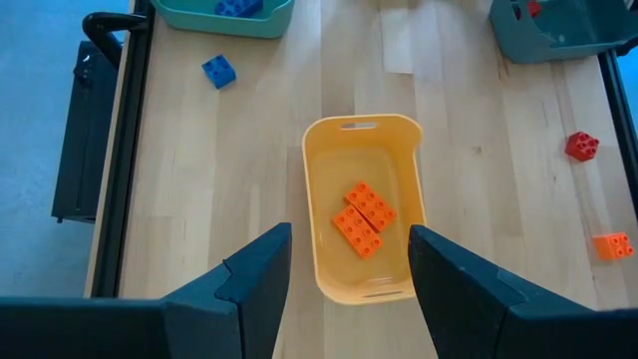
Compare the depth of the point at (502, 94) and the yellow-orange tray at (324, 150); which is closer to the camera? Use a full sentence.
Answer: Of the point at (502, 94) and the yellow-orange tray at (324, 150), the shallower in depth is the yellow-orange tray at (324, 150).
delta depth the point at (417, 119) vs the point at (244, 233)? Answer in m. Use a full sentence.
Answer: Seen from the camera, the point at (417, 119) lies further off than the point at (244, 233) by about 0.069m.
Can you tell if the point at (213, 290) is closer to the camera than the point at (308, 302)?
Answer: yes
Report the point-to-point distance between the yellow-orange tray at (324, 150) and the point at (308, 302). Answer in m. Use a full sentence.
Answer: The distance of the yellow-orange tray at (324, 150) from the point at (308, 302) is about 0.197m.
Where along the depth axis is the point at (254, 106), counting from the camera? Answer in m. Tell me briefly.
Answer: The camera depth at the point at (254, 106) is 0.455m.
